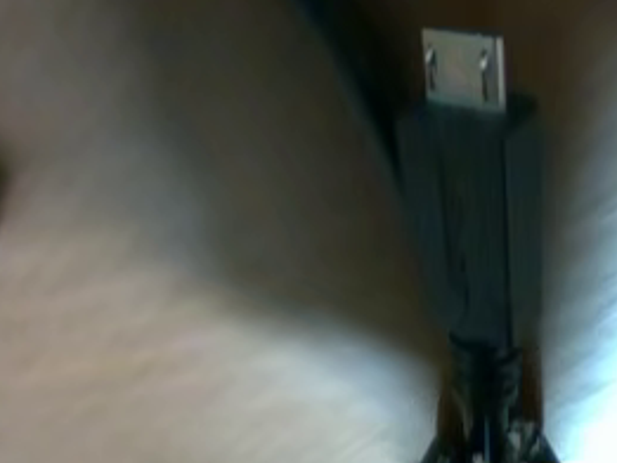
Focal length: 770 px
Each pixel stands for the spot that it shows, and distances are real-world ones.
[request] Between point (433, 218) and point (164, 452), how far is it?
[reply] ~53 mm
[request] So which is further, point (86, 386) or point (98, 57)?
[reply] Point (86, 386) is further.
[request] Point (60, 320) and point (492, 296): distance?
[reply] Roughly 51 mm.
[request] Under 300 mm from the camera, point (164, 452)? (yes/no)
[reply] Yes.
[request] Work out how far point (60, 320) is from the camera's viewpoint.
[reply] It's roughly 96 mm from the lens.
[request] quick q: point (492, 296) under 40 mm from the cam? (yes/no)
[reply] No.
